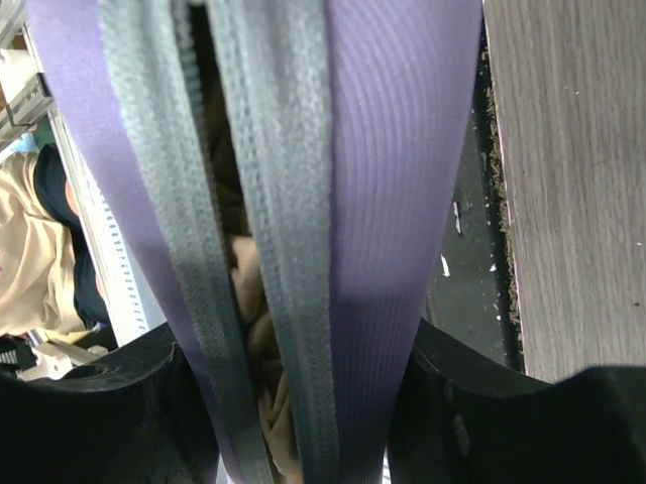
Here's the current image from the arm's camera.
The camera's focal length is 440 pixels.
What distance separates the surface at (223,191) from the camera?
6.7 cm
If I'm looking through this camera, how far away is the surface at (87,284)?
80.5 cm
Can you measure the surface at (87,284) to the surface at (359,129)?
87.4 cm
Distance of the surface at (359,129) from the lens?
6.1 cm
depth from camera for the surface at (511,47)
21.7 cm
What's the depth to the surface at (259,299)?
7.6 cm
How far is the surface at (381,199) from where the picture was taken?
6.7 cm
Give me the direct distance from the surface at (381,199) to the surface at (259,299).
2.8 cm
